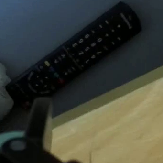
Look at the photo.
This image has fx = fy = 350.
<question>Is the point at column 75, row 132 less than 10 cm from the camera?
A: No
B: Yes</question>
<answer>A</answer>
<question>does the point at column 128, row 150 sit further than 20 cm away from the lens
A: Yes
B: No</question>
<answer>A</answer>
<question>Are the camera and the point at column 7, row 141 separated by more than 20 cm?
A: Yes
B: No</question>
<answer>B</answer>
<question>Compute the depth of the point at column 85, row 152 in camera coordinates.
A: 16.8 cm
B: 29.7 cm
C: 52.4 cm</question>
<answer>B</answer>
